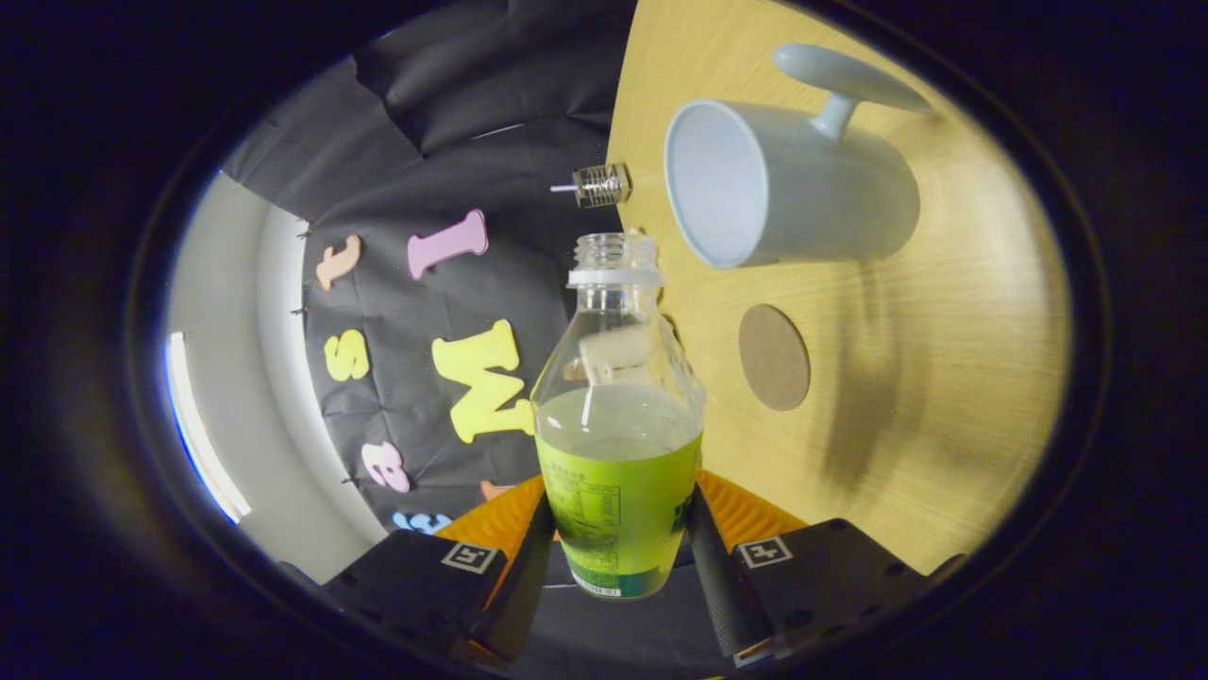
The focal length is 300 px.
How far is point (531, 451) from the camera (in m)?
0.85
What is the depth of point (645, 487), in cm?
8.7
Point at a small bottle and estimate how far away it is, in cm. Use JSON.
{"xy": [618, 393], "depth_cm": 8.9}
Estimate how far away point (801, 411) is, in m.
0.22
